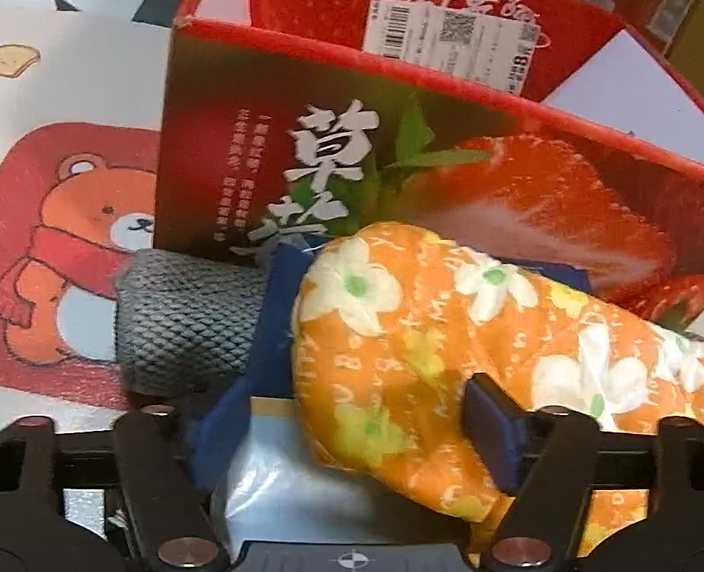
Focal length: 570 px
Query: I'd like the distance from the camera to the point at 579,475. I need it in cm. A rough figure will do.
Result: 8 cm.
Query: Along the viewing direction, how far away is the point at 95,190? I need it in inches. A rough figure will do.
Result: 11 in.
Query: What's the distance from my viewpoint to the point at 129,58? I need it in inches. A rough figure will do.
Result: 14 in.
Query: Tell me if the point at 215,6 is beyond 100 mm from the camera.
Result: Yes.
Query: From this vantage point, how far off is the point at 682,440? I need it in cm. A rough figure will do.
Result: 8 cm.
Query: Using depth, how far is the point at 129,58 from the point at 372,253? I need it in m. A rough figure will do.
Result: 0.30 m.
